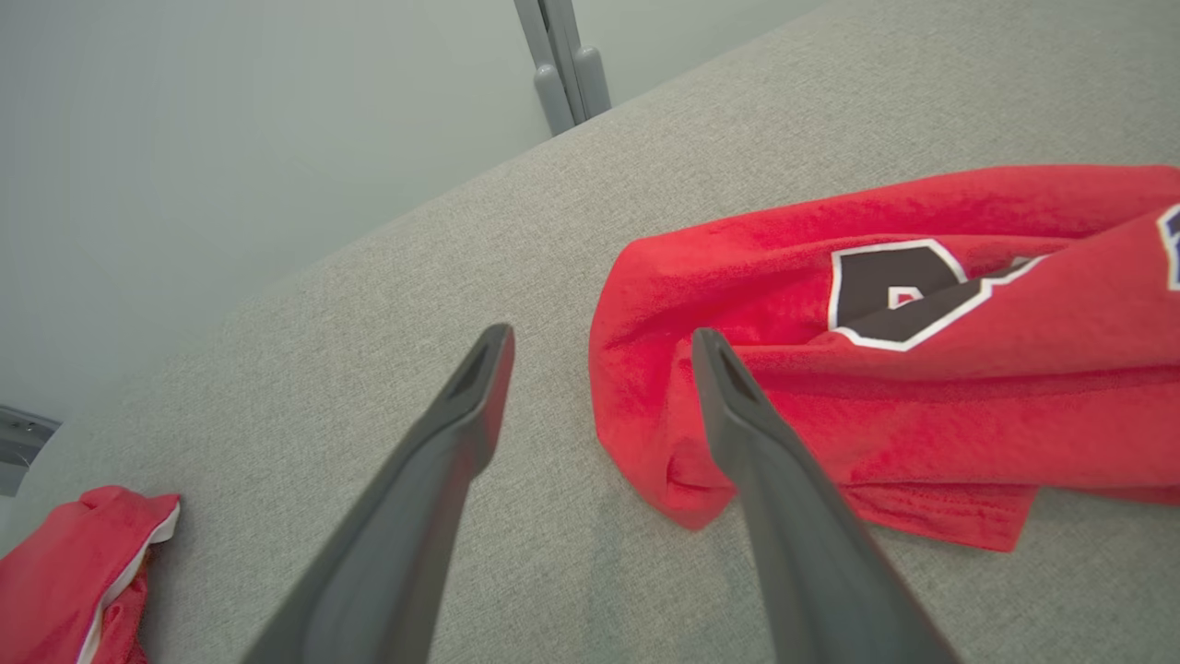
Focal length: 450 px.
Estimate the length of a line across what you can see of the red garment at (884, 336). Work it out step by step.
Actual size ≈ 13.3 cm
Edge pixels: (884, 188), (884, 524)
Apparent size = 524 - 188 = 336 px
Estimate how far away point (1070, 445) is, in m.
0.139
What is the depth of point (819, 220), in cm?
18.7
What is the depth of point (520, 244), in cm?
31.1
